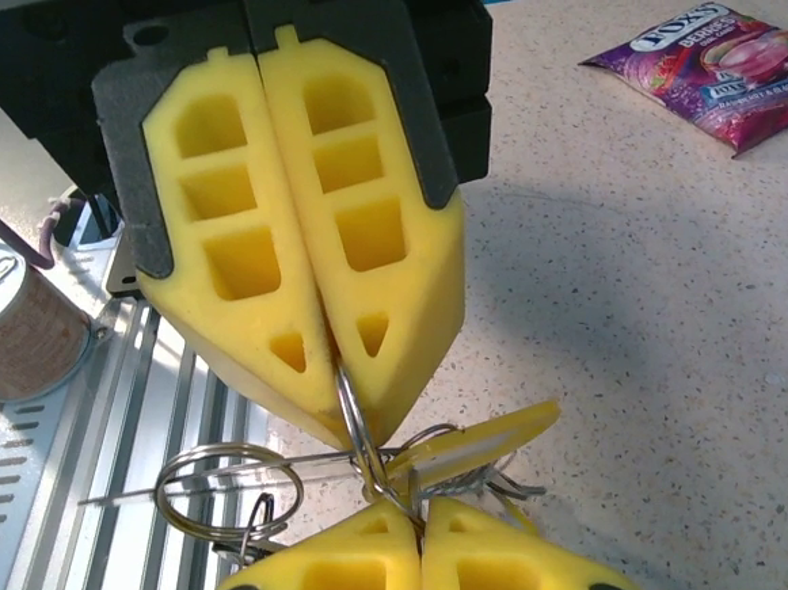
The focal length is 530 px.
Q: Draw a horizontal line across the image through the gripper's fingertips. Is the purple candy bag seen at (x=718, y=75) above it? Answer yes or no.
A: yes
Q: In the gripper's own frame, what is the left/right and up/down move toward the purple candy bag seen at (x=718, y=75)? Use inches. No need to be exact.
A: 9 inches to the right; 3 inches up
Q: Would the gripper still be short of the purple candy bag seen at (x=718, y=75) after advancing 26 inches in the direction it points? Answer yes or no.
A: no
